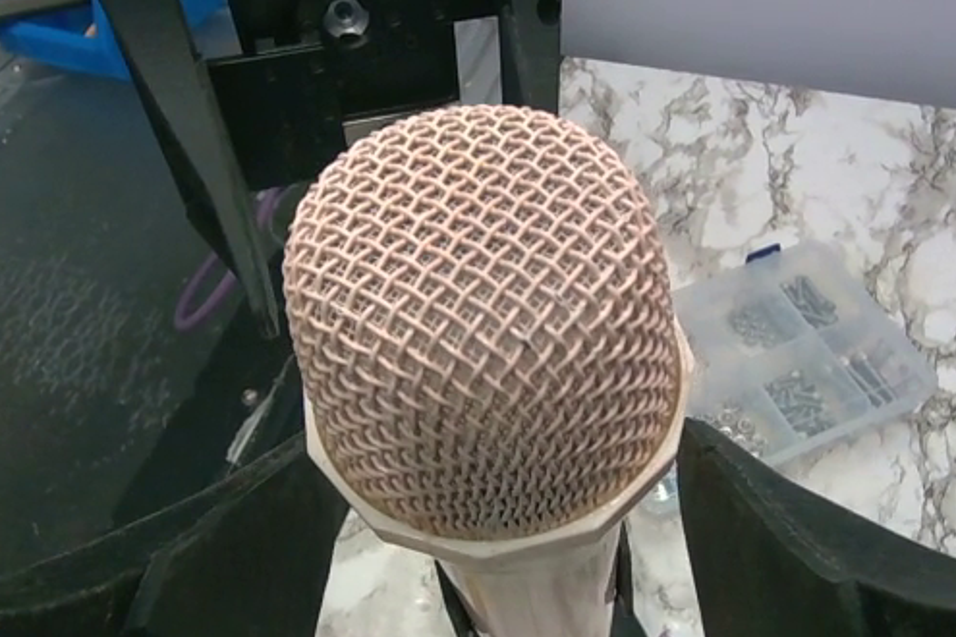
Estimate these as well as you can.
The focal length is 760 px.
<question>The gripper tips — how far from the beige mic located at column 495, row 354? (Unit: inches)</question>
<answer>2.5 in away.</answer>
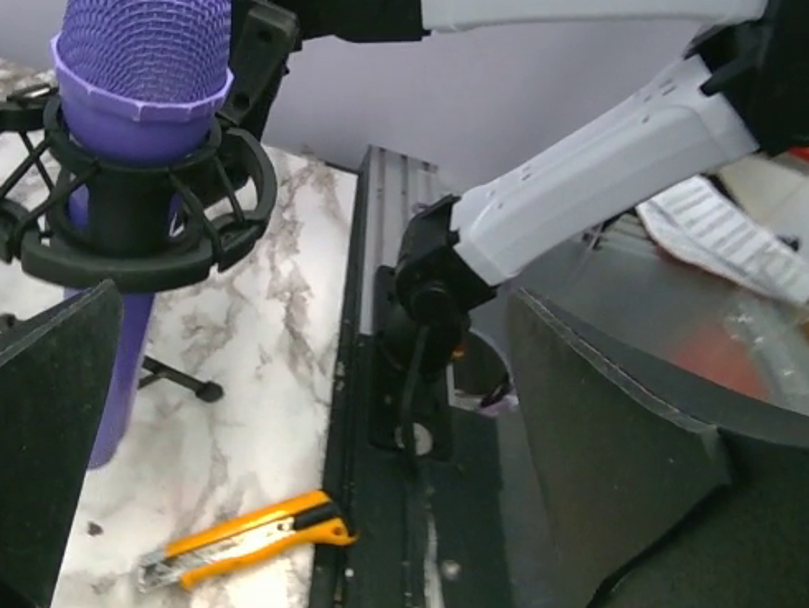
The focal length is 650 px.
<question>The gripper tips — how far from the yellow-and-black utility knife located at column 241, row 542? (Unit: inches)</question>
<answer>12.7 in away.</answer>
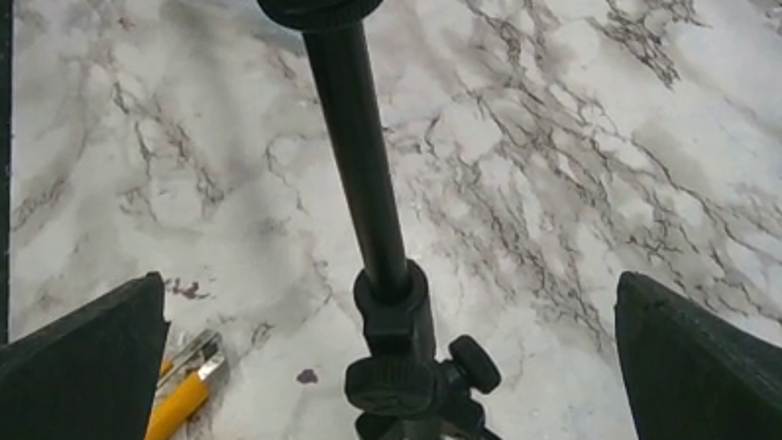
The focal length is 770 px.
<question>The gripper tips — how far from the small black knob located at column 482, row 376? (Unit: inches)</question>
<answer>4.9 in away.</answer>
